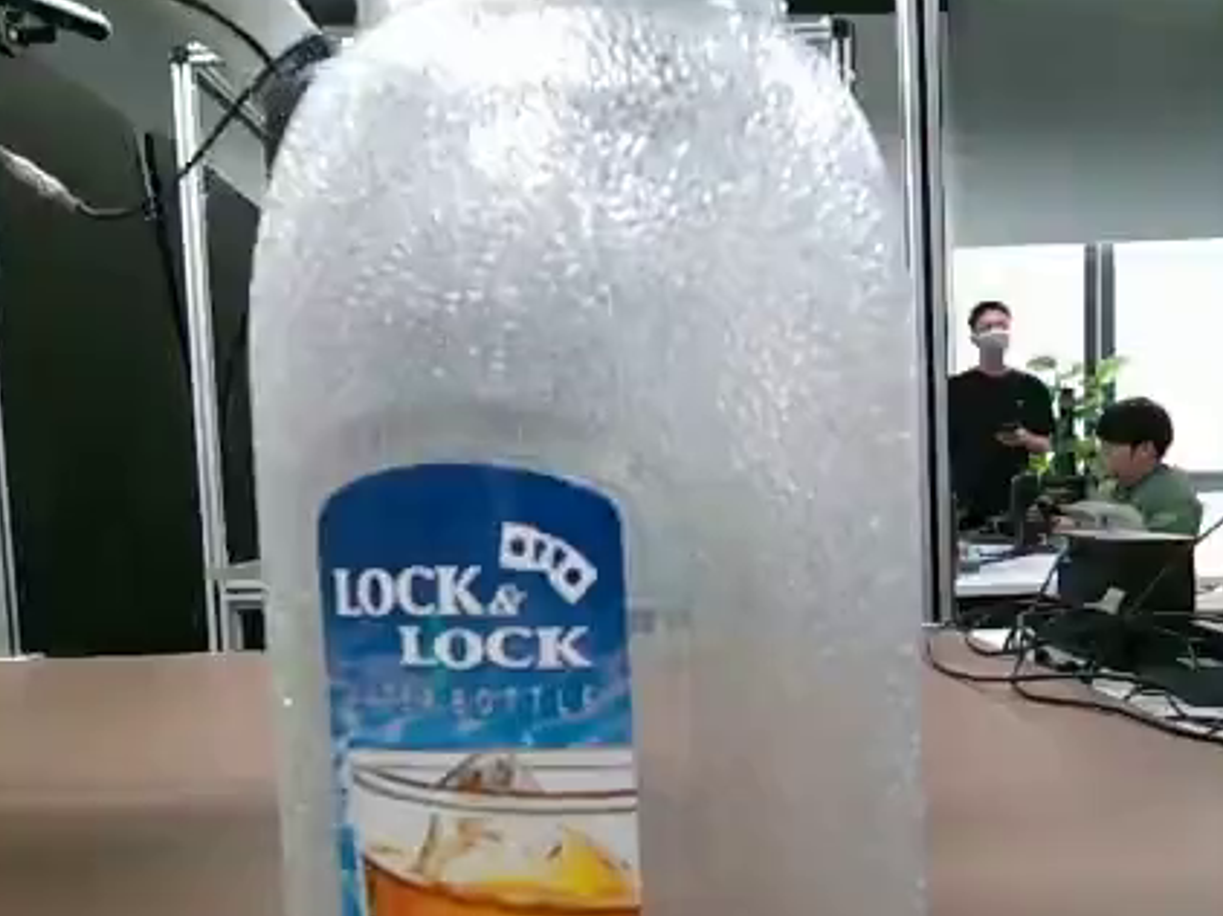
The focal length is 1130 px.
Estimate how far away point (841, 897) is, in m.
0.14
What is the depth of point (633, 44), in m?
0.12
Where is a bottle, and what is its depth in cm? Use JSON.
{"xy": [586, 462], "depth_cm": 11.7}
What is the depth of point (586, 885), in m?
0.12
